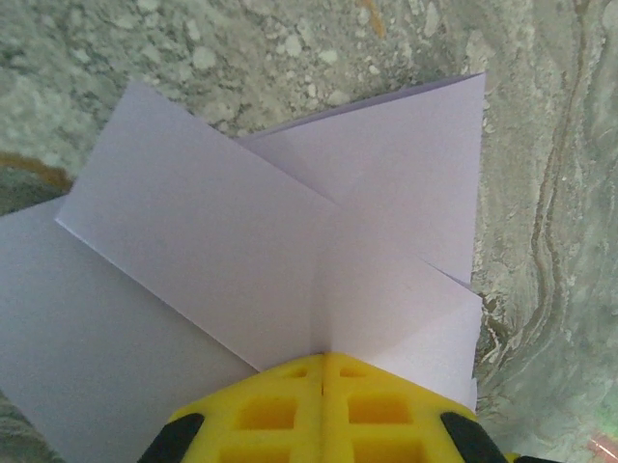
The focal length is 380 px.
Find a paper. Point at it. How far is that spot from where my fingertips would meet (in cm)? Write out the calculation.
Where the fingertips would meet: at (319, 374), depth ≈ 9.3 cm
Paper: at (99, 361), depth ≈ 6.5 cm
Forward = object depth − fingertip depth = 6.5 − 9.3 = -2.8 cm
Right of the fingertips ≈ -3.8 cm
Down from the fingertips ≈ -1.3 cm
Straight-line distance = √(forward² + right² + down²) = √((-2.8)² + (-3.8)² + (-1.3)²) = 4.9 cm
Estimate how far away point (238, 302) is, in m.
0.074
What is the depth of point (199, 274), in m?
0.068
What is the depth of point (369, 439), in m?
0.057
